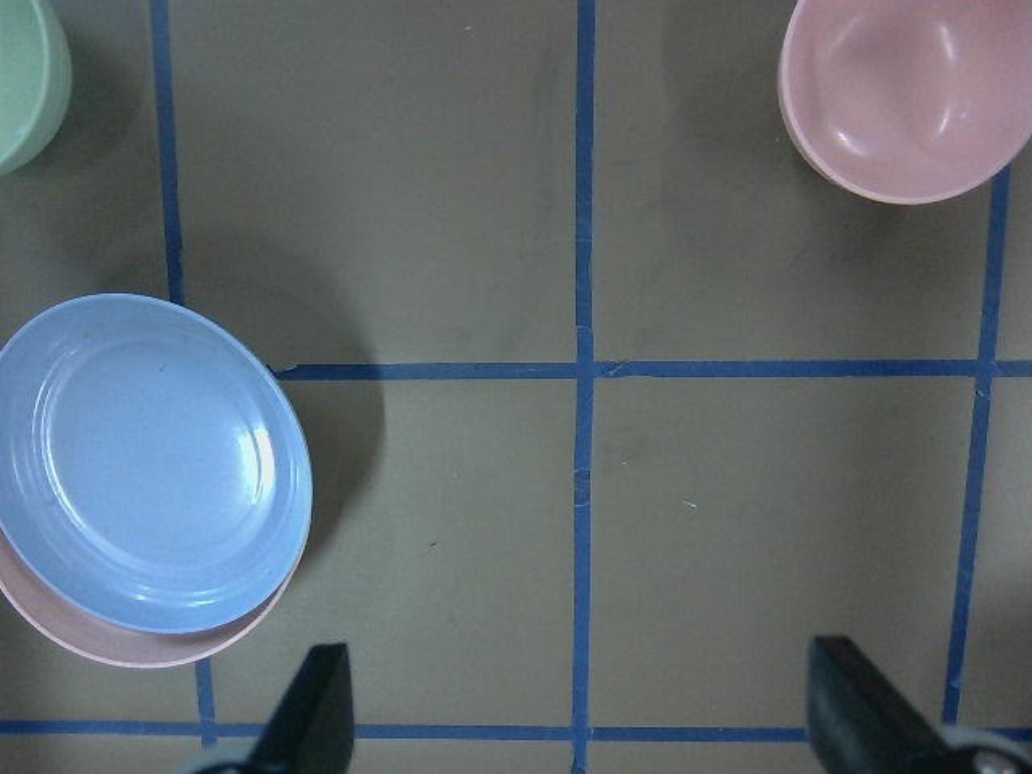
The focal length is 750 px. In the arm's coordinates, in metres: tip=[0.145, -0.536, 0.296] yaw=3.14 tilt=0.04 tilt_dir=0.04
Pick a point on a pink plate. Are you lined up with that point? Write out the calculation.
Pink plate: pixel (905, 97)
Where the gripper would land: (559, 434)
Offset right in the image ≈ 0.197 m
Offset up in the image ≈ 0.191 m
Image right, in the arm's axes = (cos(yaw), sin(yaw)) = (cos(3.14), sin(3.14)) = (-1.000, 0.002)
Image up, in the arm's axes = (-sin(yaw), cos(yaw)) = (-0.002, -1.000)
Move = offset right × image right + offset up × image up = 0.197 × (-1.000, 0.002) + 0.191 × (-0.002, -1.000) = (-0.197, -0.191) m
Target = tip + move = (0.145, -0.536) + (-0.197, -0.191) = (-0.052, -0.727) m
Length of the move = √((-0.197)² + (-0.191)²) = 0.274 m
Lined up (within 0.02 m)? 0.274 ≥ 0.02, so no
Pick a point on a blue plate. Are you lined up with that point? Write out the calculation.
Blue plate: pixel (155, 471)
Where the gripper would land: (559, 434)
Offset right in the image ≈ -0.247 m
Offset up in the image ≈ -0.016 m
Image right, in the arm's axes = (cos(yaw), sin(yaw)) = (cos(3.14), sin(3.14)) = (-1.000, 0.002)
Image up, in the arm's axes = (-sin(yaw), cos(yaw)) = (-0.002, -1.000)
Move = offset right × image right + offset up × image up = -0.247 × (-1.000, 0.002) + (-0.016) × (-0.002, -1.000) = (0.247, 0.016) m
Target = tip + move = (0.145, -0.536) + (0.247, 0.016) = (0.392, -0.520) m
Length of the move = √(0.247² + 0.016²) = 0.248 m
Lined up (within 0.02 m)? 0.248 ≥ 0.02, so no
